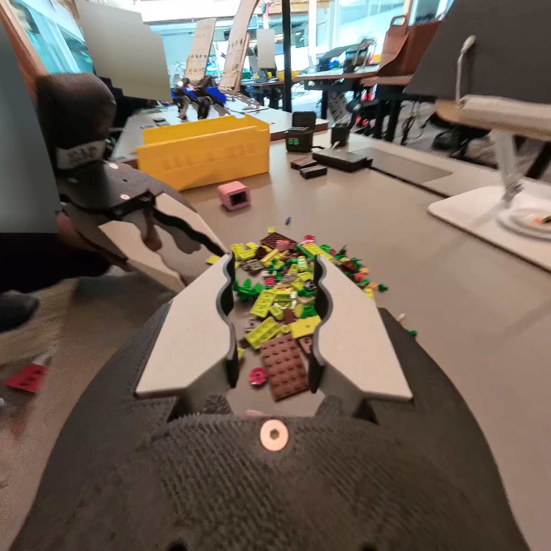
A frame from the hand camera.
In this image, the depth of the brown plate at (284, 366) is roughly 196 millimetres.
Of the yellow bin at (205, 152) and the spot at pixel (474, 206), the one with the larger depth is the yellow bin at (205, 152).
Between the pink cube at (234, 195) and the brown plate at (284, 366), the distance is 348 millimetres.
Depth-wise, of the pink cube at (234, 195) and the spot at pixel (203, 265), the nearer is the spot at pixel (203, 265).
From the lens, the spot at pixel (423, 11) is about 4714 millimetres away.
